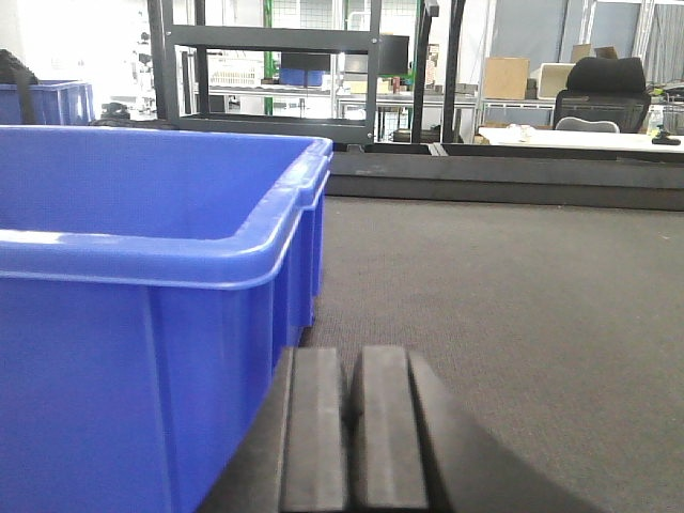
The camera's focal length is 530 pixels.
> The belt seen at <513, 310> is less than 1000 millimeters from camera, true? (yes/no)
Yes.
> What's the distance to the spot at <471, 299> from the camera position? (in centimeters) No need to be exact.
58
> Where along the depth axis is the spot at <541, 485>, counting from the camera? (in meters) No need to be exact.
0.07
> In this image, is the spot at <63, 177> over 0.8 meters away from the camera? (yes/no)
No.
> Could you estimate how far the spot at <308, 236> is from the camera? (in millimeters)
382
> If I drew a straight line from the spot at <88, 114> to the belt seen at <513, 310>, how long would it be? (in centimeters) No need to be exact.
175
